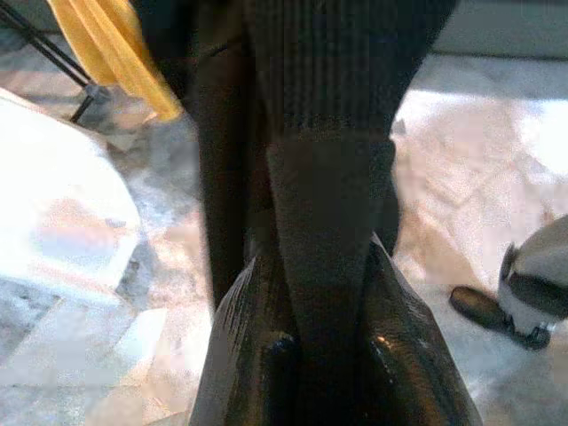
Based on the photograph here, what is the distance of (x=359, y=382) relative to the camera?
0.200ft

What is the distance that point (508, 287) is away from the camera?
1.880 ft

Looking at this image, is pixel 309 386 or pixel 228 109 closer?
pixel 309 386

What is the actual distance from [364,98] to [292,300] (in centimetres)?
3.6

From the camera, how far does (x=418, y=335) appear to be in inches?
2.32

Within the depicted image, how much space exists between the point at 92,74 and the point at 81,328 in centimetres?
60.1

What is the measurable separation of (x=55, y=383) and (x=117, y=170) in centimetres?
56.4

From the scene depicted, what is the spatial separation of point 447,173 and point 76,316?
3.306 ft

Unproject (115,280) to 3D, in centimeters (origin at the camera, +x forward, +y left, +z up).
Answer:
(72.9, 34.4, -13.7)

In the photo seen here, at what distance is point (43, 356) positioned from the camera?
876 millimetres

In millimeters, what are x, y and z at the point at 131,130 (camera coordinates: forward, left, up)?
(1097, 469, 252)

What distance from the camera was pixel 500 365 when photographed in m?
0.70

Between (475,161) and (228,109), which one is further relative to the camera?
(475,161)

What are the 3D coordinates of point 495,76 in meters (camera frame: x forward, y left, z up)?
(1.005, -0.590, 0.382)

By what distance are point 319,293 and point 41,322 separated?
3.569 ft

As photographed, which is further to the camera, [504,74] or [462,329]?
[504,74]

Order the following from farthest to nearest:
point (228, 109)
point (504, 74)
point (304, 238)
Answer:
1. point (504, 74)
2. point (228, 109)
3. point (304, 238)

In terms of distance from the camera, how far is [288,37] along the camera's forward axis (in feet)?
0.20

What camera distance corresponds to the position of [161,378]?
2.662 ft

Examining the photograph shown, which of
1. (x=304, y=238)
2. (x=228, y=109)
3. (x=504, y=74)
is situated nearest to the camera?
(x=304, y=238)

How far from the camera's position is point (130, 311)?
0.88m

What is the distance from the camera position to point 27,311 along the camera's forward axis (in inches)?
36.55

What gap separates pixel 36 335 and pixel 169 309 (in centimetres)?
35.4
